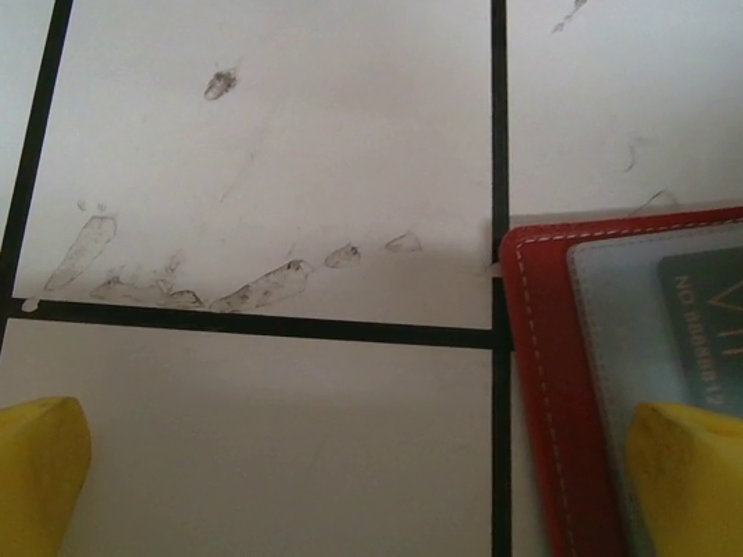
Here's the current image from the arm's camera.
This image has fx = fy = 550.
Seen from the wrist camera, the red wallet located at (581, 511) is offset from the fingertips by 4.2 cm to the right.
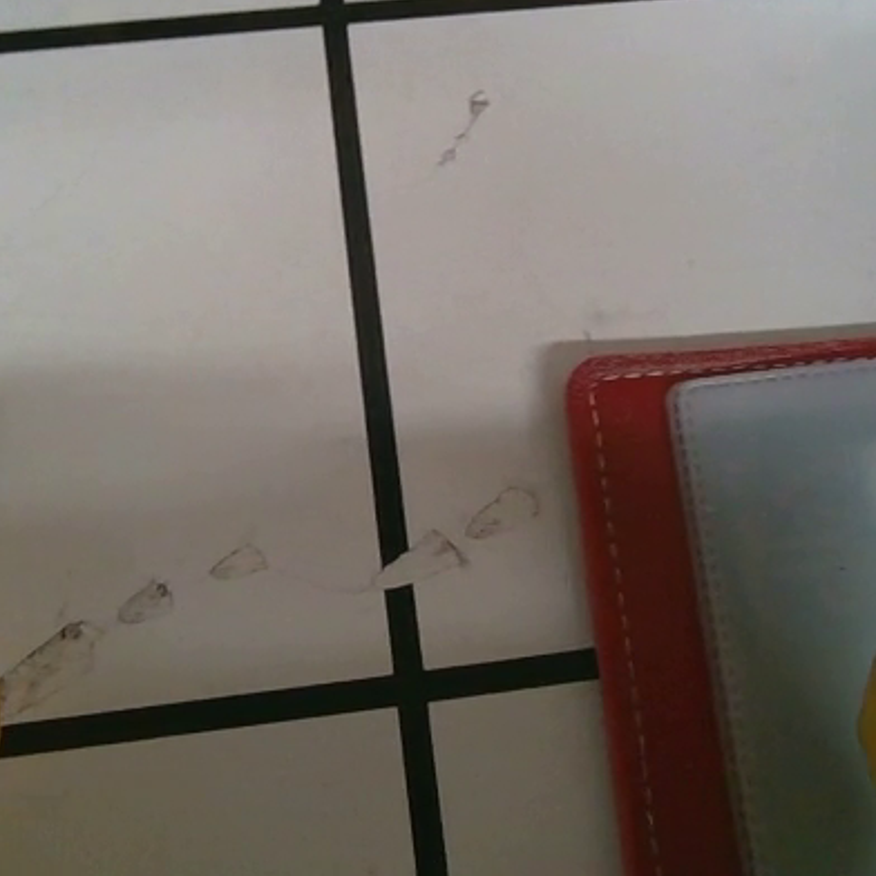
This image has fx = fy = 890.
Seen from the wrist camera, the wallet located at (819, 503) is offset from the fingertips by 5.3 cm to the right.
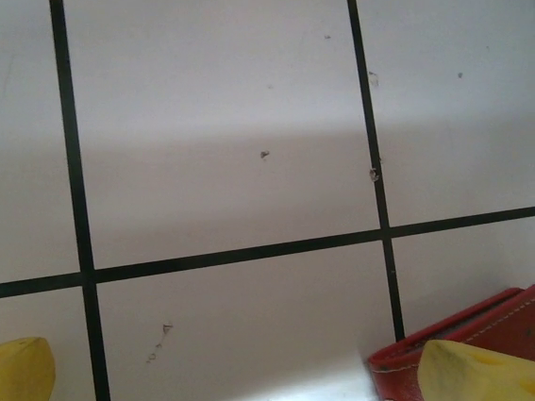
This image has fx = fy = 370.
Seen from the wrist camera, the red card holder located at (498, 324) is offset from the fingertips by 9.0 cm to the right.
